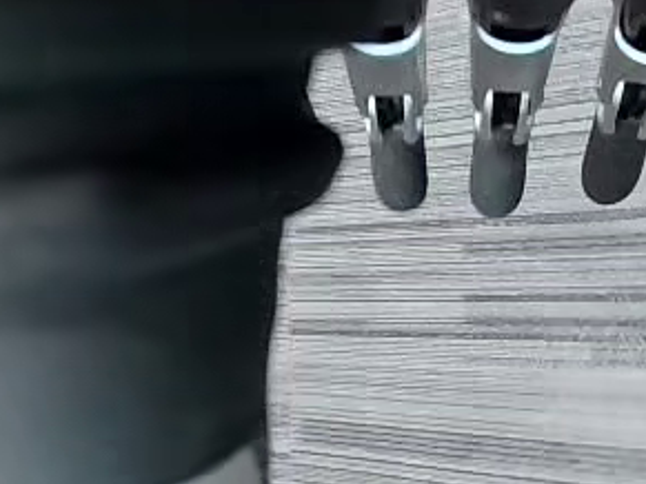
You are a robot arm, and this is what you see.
Input: Which sits further from the lens, the surface at (303, 276) or the surface at (558, 218)?
Output: That would be the surface at (303, 276).
Input: Next: depth of the surface at (376, 67) minus depth of the surface at (194, 465). In centimeters, please.
Output: That's about 8.3 centimeters.
Input: Compare the depth of the surface at (602, 396) and the surface at (407, 371); which is closer to the camera?
Output: The surface at (602, 396).
Input: Judging from the image, how far is the surface at (602, 396) from the surface at (471, 480)? In centimeters, please.
Output: Approximately 16.6 centimeters.
Input: How far is it from the surface at (303, 276) over to the surface at (376, 67)? In centimeters, please.
Output: Approximately 66.5 centimeters.
Input: Quick one: depth of the surface at (471, 480)? In centimeters, please.
Output: Its depth is about 64.7 centimeters.
